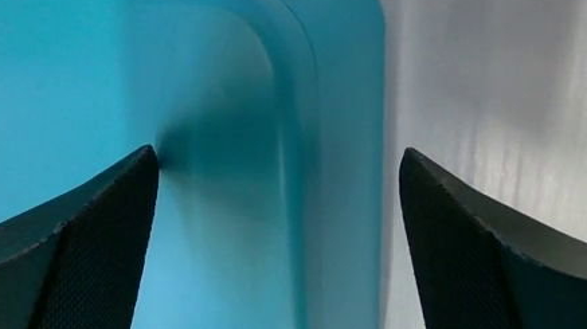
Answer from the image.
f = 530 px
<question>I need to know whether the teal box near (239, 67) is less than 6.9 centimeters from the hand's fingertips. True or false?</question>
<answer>true</answer>
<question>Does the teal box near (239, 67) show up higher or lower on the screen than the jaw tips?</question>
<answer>higher</answer>
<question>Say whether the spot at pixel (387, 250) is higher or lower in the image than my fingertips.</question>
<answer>lower</answer>
